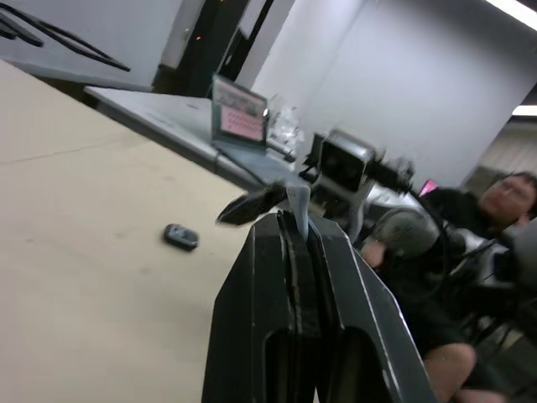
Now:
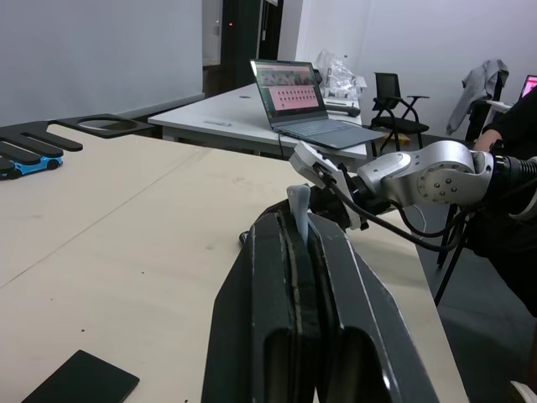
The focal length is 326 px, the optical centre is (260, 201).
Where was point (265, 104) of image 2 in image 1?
[213, 119]
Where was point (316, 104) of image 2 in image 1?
[260, 138]
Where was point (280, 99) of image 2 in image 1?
[229, 120]
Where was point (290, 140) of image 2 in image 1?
[227, 161]
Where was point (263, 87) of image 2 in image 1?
[217, 103]
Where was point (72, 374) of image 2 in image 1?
out of view
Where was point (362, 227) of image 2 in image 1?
hidden
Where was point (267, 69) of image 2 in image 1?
[225, 88]
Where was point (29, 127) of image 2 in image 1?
out of view
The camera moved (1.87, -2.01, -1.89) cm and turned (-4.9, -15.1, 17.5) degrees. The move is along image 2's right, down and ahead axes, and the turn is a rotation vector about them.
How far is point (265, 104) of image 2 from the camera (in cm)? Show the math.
In image 1: (213, 119)
Lens distortion: small
With the camera's turn undone = (213, 119) rotated by (4.9, 15.1, -17.5) degrees = (271, 95)
Parallax in y = 95 - 104 = -9 px, too small to triangulate
Depth by eye ~ 103.1 cm
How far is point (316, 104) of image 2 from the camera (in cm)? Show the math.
In image 1: (260, 138)
Lens distortion: small
With the camera's turn undone = (260, 138) rotated by (4.9, 15.1, -17.5) degrees = (323, 96)
Parallax in y = 96 - 104 = -8 px, too small to triangulate
Depth by eye ~ 121.6 cm
